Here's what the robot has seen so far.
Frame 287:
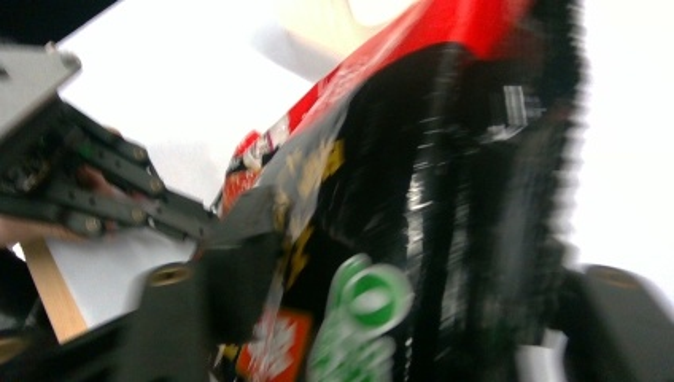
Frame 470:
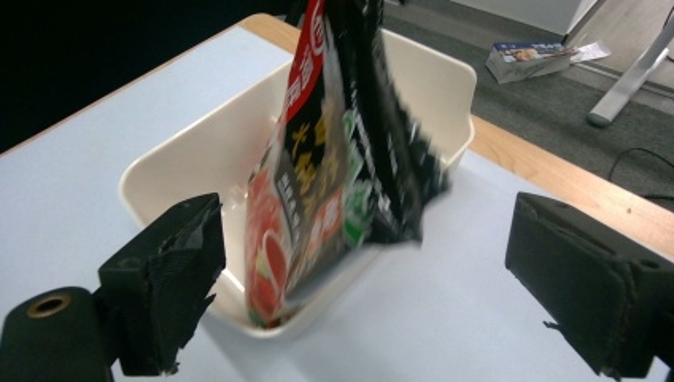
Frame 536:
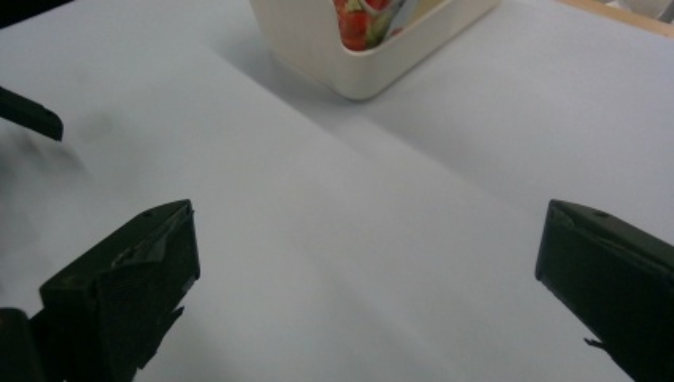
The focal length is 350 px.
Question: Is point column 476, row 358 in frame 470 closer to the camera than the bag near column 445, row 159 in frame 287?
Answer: Nope

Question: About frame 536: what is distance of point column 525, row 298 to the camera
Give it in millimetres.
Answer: 183 mm

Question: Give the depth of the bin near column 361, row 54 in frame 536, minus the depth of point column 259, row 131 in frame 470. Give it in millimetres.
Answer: -62 mm

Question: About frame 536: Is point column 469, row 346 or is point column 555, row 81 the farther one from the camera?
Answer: Point column 555, row 81

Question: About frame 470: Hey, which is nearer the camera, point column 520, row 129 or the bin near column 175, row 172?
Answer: The bin near column 175, row 172

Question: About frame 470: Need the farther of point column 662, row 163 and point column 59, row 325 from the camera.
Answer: Point column 662, row 163

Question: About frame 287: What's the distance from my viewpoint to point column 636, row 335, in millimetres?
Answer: 55 mm

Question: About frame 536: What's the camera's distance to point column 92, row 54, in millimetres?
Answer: 339 mm

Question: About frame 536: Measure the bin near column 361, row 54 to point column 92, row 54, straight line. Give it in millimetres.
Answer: 286 mm

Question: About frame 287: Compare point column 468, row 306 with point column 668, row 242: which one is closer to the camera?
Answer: Point column 468, row 306

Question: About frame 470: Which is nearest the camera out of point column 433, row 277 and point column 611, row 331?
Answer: Point column 611, row 331

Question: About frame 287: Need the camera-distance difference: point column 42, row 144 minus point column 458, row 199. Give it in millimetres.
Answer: 113 mm

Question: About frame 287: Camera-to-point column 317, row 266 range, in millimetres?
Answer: 80 mm

